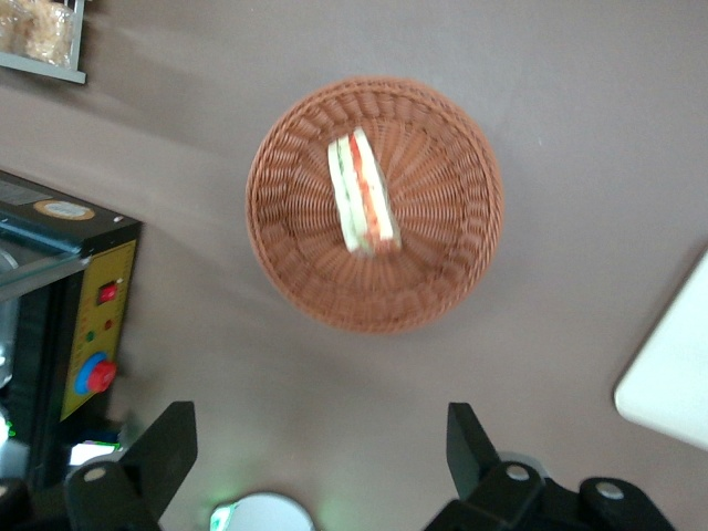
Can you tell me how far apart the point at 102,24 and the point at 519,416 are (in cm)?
73.7

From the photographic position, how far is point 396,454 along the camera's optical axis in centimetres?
64.3

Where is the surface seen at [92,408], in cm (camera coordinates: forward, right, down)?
(61.6, -38.3, 19.9)

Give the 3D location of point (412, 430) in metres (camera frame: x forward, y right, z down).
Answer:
(0.629, 0.081, 0.235)

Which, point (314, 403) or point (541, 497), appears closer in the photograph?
point (541, 497)

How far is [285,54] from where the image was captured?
19.68 inches

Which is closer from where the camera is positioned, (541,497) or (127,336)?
(541,497)

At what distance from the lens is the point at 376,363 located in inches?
23.74

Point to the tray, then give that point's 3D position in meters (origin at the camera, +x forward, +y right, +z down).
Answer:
(675, 376), at (0.566, 0.423, 0.140)

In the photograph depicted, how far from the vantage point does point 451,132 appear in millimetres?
468

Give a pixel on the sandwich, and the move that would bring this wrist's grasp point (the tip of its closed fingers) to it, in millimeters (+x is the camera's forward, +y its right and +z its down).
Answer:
[363, 193], offset (279, 19, -133)

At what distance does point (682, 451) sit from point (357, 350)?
0.478m

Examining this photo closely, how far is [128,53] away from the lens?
513mm

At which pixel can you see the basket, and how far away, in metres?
(441, 253), 0.535 metres

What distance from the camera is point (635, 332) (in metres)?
0.559

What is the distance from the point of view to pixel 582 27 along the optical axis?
0.467 meters

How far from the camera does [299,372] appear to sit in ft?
2.027

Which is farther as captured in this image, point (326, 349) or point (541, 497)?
point (326, 349)

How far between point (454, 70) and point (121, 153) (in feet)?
1.400

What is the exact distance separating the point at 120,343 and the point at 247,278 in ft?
0.743
